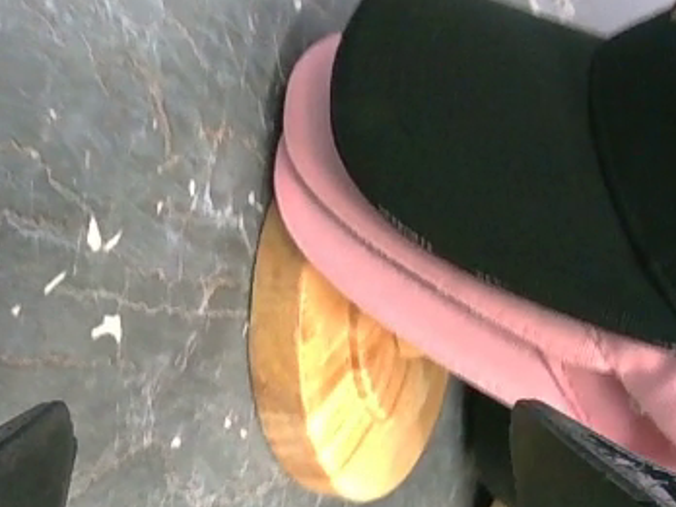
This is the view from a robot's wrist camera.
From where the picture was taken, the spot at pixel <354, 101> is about twenty-three centimetres away.
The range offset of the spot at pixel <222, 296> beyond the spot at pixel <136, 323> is three centimetres.
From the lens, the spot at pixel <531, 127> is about twenty-one centimetres away.
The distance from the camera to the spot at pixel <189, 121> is twenty-three centimetres.
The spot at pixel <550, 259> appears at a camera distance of twenty centimetres.
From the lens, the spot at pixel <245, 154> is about twenty-five centimetres away.
